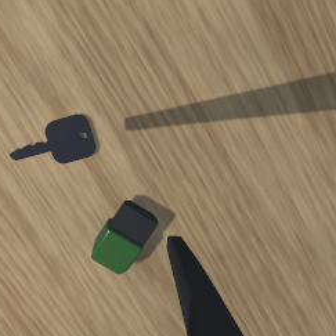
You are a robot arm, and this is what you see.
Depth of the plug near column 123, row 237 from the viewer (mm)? 237 millimeters
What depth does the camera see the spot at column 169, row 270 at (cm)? 26.2 centimeters
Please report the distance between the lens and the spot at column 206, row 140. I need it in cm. 23.7 centimeters
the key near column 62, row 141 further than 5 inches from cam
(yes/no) yes
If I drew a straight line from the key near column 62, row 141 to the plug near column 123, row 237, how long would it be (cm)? 6.5 centimeters
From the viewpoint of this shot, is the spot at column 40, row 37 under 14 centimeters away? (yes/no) no
